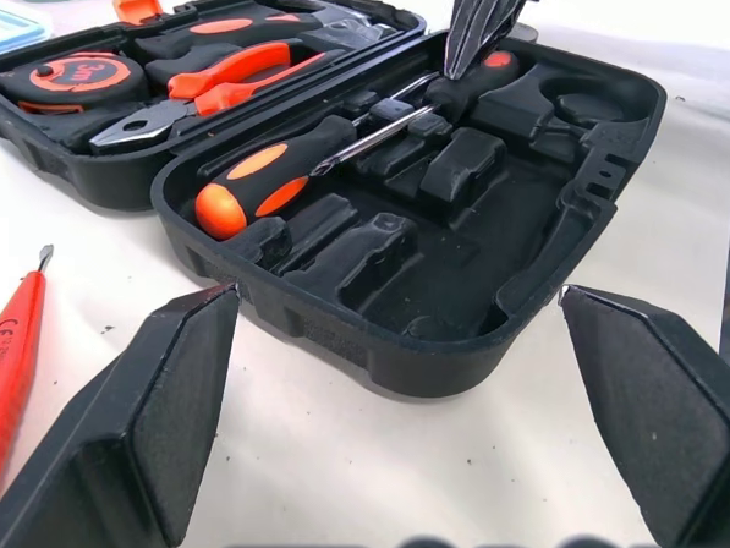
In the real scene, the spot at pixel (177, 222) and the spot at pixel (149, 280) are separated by 0.029 m, point to point.
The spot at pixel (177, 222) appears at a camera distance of 0.162 m.
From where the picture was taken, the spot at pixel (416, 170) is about 0.215 m away.
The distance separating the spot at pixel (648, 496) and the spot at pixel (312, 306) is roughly 0.089 m.
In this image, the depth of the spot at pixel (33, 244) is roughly 0.186 m.
